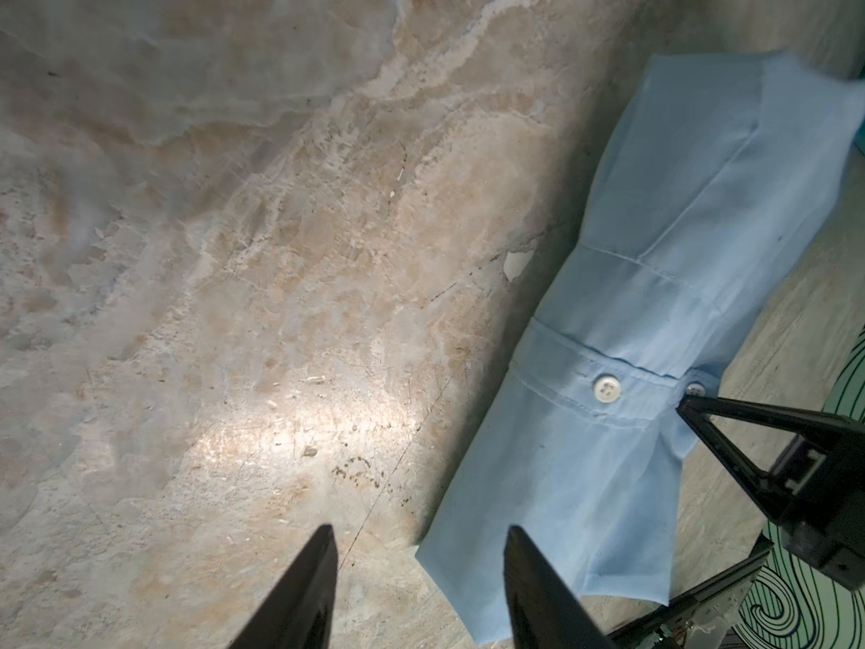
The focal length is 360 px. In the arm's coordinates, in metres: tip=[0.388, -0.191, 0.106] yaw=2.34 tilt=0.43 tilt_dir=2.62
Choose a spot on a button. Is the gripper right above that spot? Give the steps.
Button: at (696, 388)
Where the gripper would land: (334, 375)
Error right in the image ~ 0.241 m
Error up in the image ~ -0.041 m
Image right, in the arm's axes = (cos(yaw), sin(yaw)) = (cos(2.34), sin(2.34)) = (-0.696, 0.718)
Image up, in the arm's axes = (-sin(yaw), cos(yaw)) = (-0.718, -0.696)
Move = error right * image right + error up * image up = 0.241 * (-0.696, 0.718) + (-0.041) * (-0.718, -0.696) = (-0.138, 0.202) m
Target = tip + move = (0.388, -0.191) + (-0.138, 0.202) = (0.250, 0.011) m
Distance to move = sqrt((-0.138)**2 + 0.202**2) = 0.245 m
Lined up (within 0.02 m)? 0.245 >= 0.02, so no
